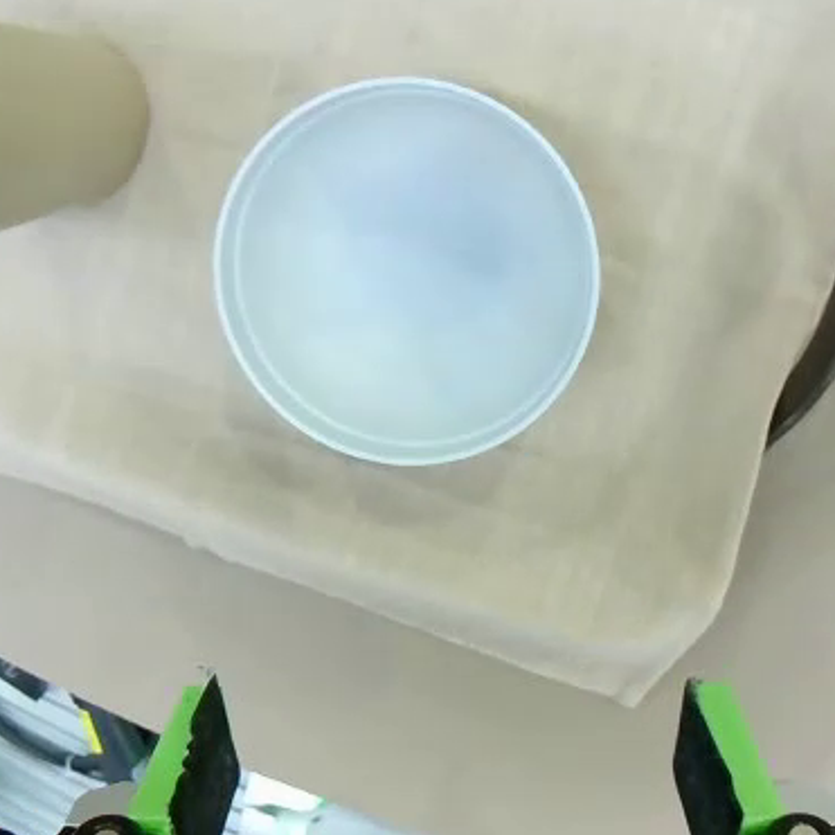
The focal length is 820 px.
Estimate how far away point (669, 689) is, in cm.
33.1
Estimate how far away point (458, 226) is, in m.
0.263
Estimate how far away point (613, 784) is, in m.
0.355
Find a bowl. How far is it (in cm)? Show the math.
Pixel: (406, 266)
Opposite edges: (407, 77), (407, 464)
Apparent size = 464 - 77 = 387 px
Physical size ≈ 11.5 cm
Distance from the camera = focal length · physical size / apparent size = 820 · 11.5 / 387 = 24.4 cm
